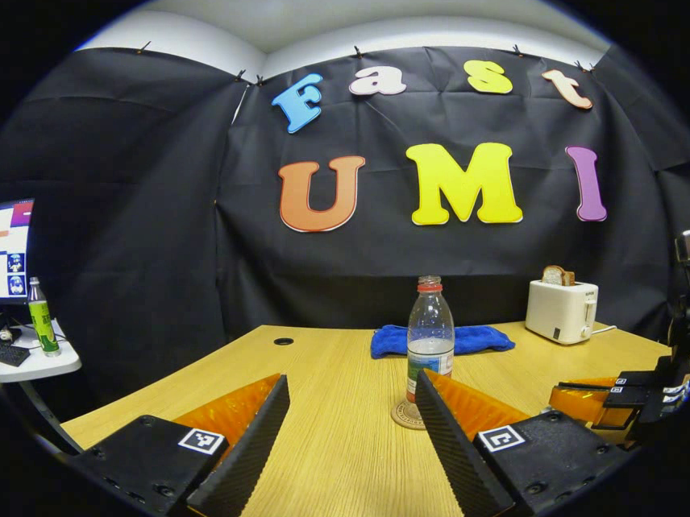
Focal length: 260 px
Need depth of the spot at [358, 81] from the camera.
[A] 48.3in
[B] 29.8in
B

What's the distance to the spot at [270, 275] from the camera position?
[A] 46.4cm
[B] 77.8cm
B

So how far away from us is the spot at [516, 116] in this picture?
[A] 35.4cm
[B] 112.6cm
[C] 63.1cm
C

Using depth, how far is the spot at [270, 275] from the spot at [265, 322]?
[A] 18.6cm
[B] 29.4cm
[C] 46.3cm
A

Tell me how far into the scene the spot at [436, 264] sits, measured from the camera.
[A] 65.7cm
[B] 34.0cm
A

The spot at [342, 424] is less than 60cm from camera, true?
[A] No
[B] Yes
B

